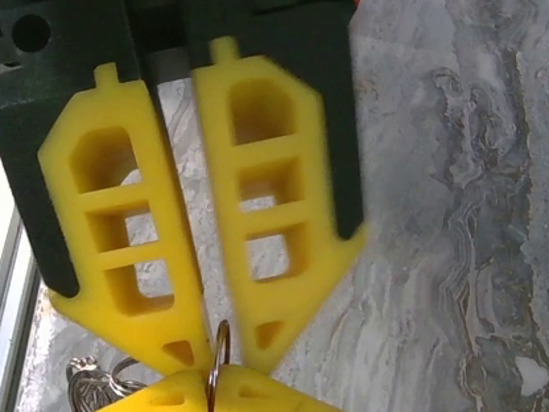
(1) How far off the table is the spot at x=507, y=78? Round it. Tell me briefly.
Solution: Its height is 0.00 m.
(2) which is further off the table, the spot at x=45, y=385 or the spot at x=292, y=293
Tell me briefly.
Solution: The spot at x=292, y=293 is higher.
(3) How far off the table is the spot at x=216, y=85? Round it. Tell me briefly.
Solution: It's 0.24 m up.
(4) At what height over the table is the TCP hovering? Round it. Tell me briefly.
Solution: I'd estimate 0.21 m.
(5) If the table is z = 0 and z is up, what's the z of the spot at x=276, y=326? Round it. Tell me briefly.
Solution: It's 0.21 m up.
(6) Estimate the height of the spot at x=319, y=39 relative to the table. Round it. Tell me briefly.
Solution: It's 0.24 m up.
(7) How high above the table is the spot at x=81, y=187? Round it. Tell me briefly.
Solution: It's 0.23 m up.
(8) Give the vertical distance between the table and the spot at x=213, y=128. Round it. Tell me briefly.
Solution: Its height is 0.23 m.
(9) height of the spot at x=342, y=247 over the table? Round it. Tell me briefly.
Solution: Its height is 0.22 m.
